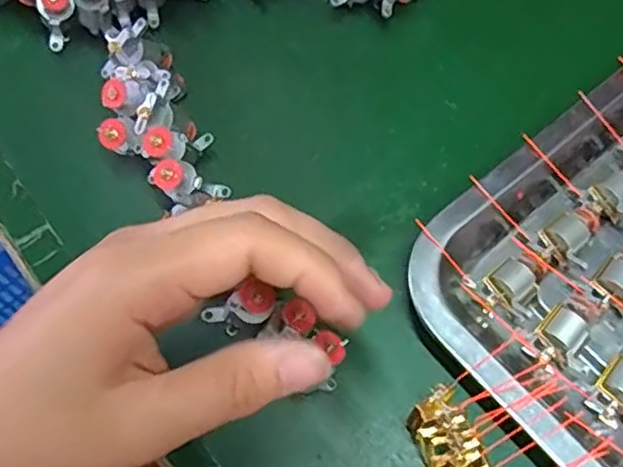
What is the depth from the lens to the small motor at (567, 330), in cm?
26.5
